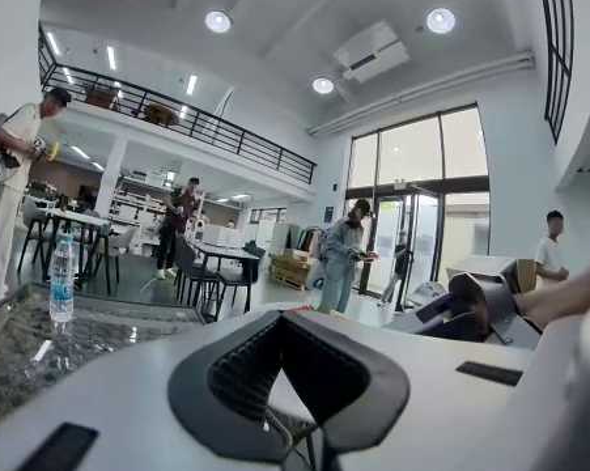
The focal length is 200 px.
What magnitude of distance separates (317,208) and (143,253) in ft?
13.760

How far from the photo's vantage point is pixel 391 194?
3905mm

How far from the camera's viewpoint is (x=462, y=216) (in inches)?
114.92

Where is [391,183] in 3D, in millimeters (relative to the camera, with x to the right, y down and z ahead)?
(2070, -1063, 3927)

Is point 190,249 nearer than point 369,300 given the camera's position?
Yes

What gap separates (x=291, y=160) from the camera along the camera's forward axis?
5066mm

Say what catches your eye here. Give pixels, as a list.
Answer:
- table (1, 348)

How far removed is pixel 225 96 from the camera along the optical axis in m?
4.294

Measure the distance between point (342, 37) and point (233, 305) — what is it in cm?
503.9

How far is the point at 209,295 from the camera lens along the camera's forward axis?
202.3 cm

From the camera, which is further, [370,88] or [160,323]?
[370,88]

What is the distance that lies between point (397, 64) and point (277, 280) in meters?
5.028

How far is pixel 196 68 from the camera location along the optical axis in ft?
10.724

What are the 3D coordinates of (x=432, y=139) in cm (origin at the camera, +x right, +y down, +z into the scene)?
(279.8, -185.4, 330.4)

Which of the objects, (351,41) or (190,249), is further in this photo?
(351,41)

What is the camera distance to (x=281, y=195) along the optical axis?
5426 mm

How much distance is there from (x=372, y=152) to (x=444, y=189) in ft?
6.335

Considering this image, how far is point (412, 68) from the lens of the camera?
3037 millimetres
